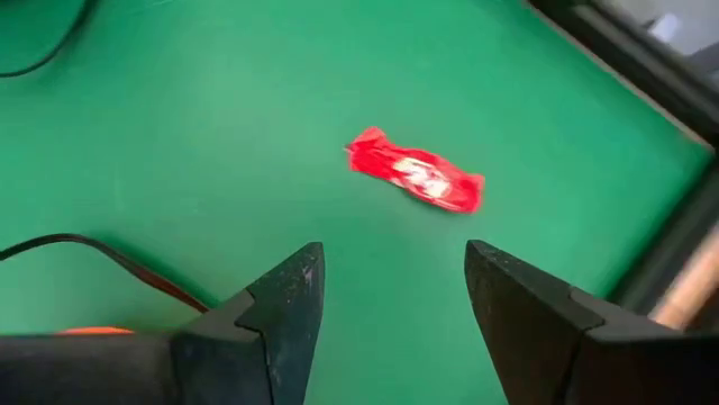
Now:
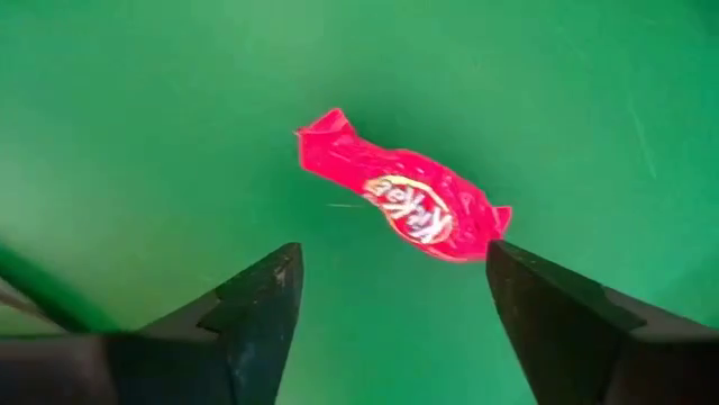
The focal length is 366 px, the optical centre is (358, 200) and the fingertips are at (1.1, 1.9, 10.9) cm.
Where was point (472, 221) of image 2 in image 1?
[461, 183]
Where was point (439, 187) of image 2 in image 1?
[438, 165]
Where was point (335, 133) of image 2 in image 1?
[374, 139]
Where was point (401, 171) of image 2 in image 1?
[414, 157]
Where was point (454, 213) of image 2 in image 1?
[450, 179]
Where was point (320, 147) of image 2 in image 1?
[364, 150]
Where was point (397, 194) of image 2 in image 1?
[414, 168]
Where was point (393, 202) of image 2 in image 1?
[412, 173]
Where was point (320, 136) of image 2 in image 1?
[364, 143]
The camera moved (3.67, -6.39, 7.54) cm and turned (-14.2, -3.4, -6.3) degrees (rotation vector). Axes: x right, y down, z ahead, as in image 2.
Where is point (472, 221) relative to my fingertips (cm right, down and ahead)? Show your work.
Match in image 1: (461, 183)
Lens distortion: small
With the camera's turn undone = (461, 183) rotated by (14.2, 3.4, 6.3) degrees = (496, 102)
Shift in y = 102 − 221 = -119 px
Pixels from centre = 102 − 200 = -98 px
Depth = (focal length × move down − pixels from centre × move ahead) ÷ shift = (366 × (-6.39) − (-98) × 7.54) ÷ (-119) = (-2338.74 − (-738.92)) ÷ (-119) = -1599.82 ÷ (-119) = 13.4 cm
Right of the camera = (x − centre x) × depth ÷ focal length = (472 − 358) × 13.4 ÷ 366 = 4.2 cm
Down from the camera = (y − centre y) × depth ÷ focal length = (221 − 200) × 13.4 ÷ 366 = 0.8 cm
From the fingertips = (right, down, depth) − fingertips = (4.2, 0.8, 13.4) − (1.1, 1.9, 10.9) = (3.1, -1.1, 2.5) cm
Is that point where the fingertips would close? no
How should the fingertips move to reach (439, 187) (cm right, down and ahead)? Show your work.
Match in image 1: (438, 165)
Lens distortion: small
With the camera's turn undone = (438, 165) rotated by (14.2, 3.4, 6.3) degrees = (475, 79)
Shift in y = 79 − 187 = -108 px
Pixels from centre = 79 − 200 = -121 px
Depth = (focal length × move down − pixels from centre × move ahead) ÷ shift = (366 × (-6.39) − (-121) × 7.54) ÷ (-108) = (-2338.74 − (-912.34)) ÷ (-108) = -1426.4 ÷ (-108) = 13.2 cm
Right of the camera = (x − centre x) × depth ÷ focal length = (439 − 358) × 13.2 ÷ 366 = 2.9 cm
Down from the camera = (y − centre y) × depth ÷ focal length = (187 − 200) × 13.2 ÷ 366 = -0.5 cm
From the fingertips = (right, down, depth) − fingertips = (2.9, -0.5, 13.2) − (1.1, 1.9, 10.9) = (1.8, -2.4, 2.3) cm
Is that point where the fingertips would close? no
